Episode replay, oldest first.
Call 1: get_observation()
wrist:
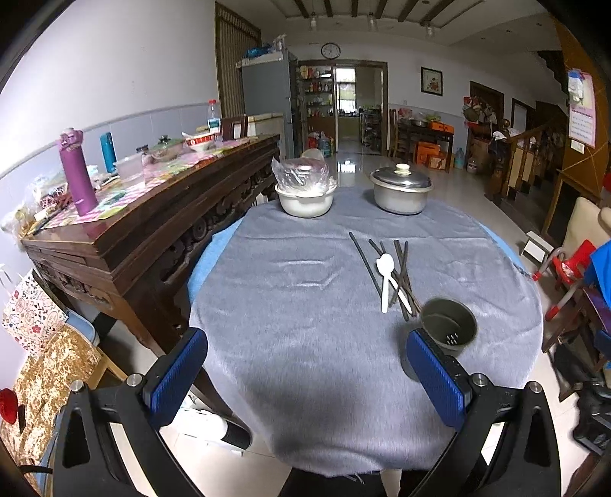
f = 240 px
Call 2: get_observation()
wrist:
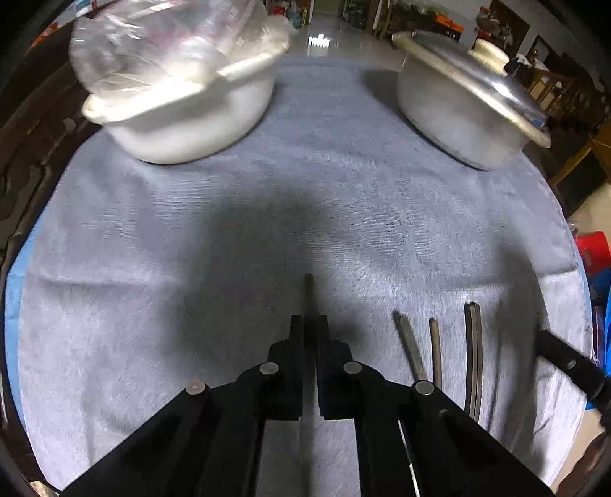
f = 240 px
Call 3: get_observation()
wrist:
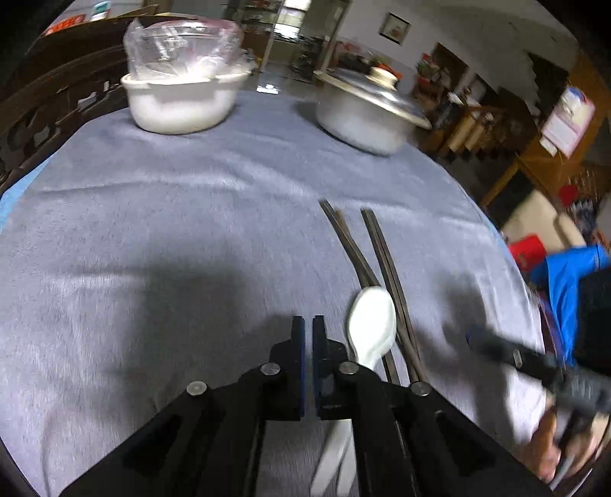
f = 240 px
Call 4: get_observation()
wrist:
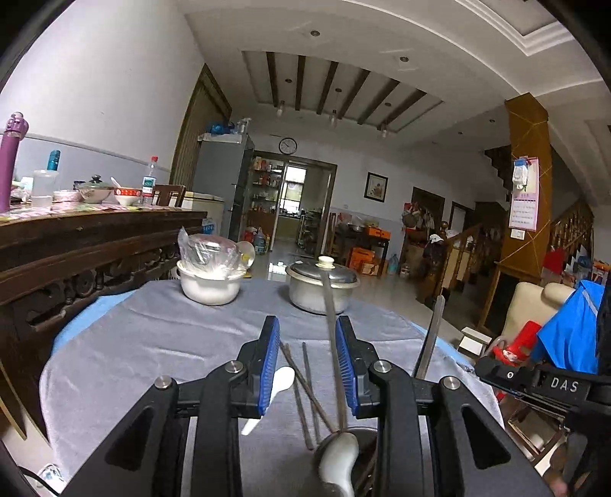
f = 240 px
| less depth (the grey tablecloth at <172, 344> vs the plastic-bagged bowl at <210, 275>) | The grey tablecloth |
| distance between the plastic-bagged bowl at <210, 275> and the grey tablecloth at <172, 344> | 19.5 cm |
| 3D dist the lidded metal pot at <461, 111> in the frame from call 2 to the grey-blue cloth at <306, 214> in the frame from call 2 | 20.7 cm |
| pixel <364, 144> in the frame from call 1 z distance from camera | 458.7 cm |
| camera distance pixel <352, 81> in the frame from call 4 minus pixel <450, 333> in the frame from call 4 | 33.2 cm |
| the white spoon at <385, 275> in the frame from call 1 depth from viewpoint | 46.9 cm |
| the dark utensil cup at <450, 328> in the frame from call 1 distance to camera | 25.9 cm |
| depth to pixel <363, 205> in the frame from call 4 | 483.2 cm |
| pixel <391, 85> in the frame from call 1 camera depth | 342.0 cm |
